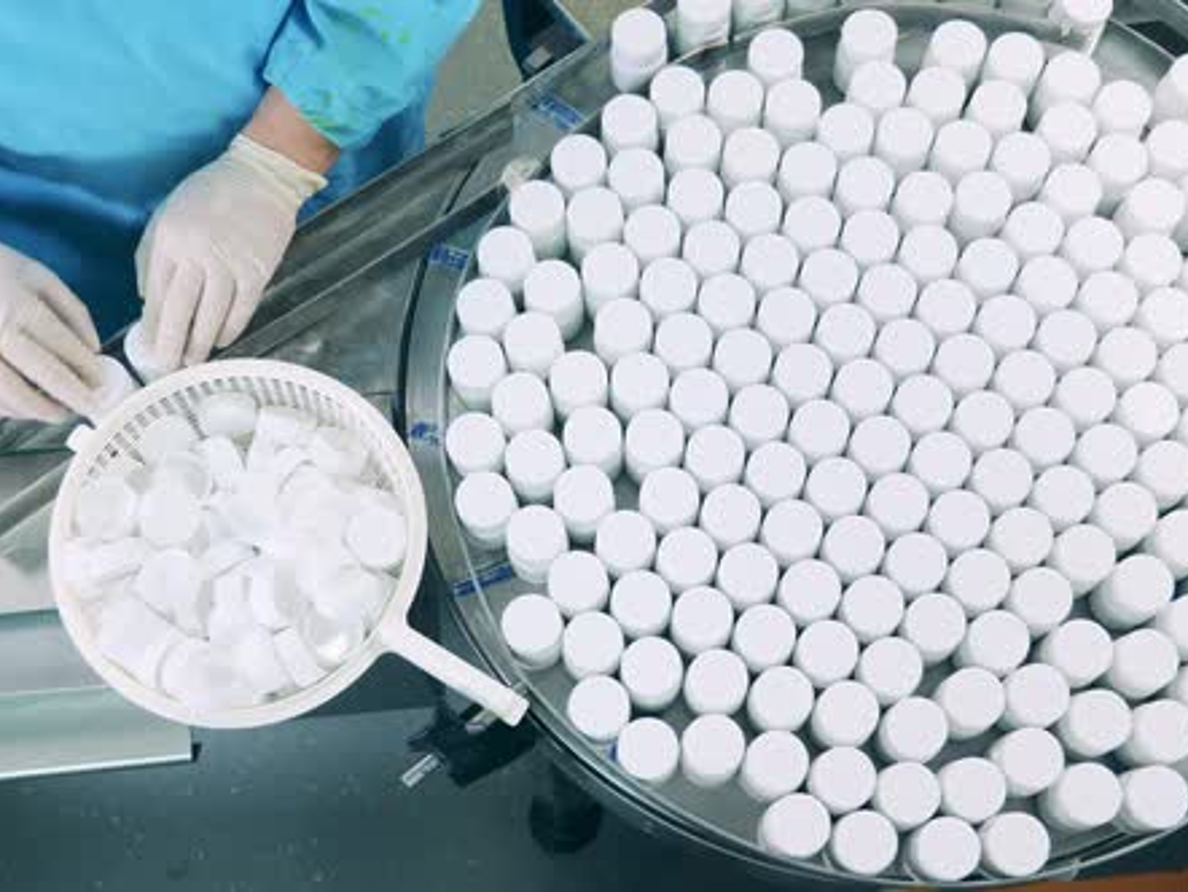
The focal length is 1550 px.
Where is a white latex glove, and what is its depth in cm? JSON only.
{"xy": [219, 248], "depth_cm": 116.5}
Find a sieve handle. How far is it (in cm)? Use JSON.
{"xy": [455, 673], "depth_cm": 102.5}
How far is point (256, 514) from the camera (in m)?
1.097
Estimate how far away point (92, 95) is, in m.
1.174
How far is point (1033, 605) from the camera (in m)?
1.155
